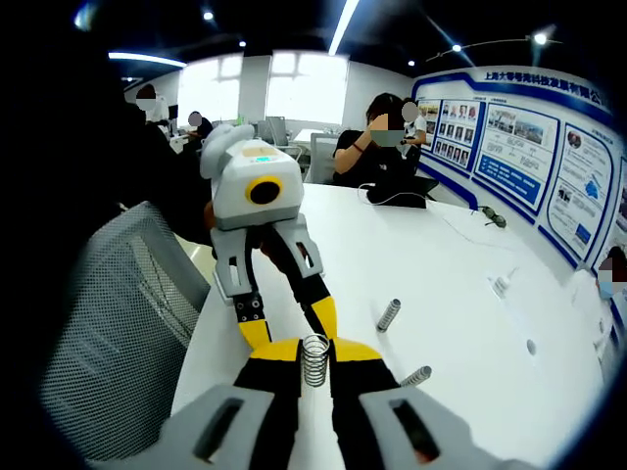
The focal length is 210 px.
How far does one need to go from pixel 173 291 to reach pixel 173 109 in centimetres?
535.3

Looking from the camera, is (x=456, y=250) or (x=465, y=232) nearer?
(x=456, y=250)

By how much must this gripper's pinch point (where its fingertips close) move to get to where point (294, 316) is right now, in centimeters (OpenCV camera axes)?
(-3.4, 3.9, 14.1)

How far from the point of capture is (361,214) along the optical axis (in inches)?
21.84

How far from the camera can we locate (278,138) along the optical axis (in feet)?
6.97

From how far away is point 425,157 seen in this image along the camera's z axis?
3.25 meters

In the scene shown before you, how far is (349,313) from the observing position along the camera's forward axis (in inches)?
11.03

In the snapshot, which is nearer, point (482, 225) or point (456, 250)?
point (456, 250)

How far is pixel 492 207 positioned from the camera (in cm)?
179.1

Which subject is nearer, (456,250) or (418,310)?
(418,310)

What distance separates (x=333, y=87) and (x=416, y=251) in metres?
4.65

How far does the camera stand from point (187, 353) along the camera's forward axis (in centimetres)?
19.0

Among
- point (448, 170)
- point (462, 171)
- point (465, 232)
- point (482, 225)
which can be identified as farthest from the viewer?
point (448, 170)

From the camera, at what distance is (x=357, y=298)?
0.31m

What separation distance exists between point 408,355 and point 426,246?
0.31 meters

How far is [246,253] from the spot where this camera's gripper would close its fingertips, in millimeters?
92

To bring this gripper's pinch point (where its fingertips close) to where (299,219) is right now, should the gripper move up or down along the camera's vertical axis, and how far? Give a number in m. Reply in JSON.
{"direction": "up", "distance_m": 0.083}

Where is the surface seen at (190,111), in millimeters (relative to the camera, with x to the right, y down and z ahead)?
(-3070, -3193, 3580)

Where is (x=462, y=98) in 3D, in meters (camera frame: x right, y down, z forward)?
(2.214, -2.178, 1.946)

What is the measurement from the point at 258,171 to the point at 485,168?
288.5 centimetres

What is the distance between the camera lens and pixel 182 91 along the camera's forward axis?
3244 mm

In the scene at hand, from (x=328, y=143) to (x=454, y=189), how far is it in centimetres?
240.5

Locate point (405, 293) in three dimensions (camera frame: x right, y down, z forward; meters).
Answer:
(0.150, 0.087, 0.322)

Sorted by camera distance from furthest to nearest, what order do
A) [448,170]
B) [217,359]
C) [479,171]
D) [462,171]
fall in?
[448,170] → [462,171] → [479,171] → [217,359]

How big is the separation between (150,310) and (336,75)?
4.99 m

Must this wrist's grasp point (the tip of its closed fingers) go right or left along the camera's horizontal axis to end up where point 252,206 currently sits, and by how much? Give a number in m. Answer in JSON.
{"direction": "left", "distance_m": 0.054}

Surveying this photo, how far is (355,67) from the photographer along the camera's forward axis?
3290mm
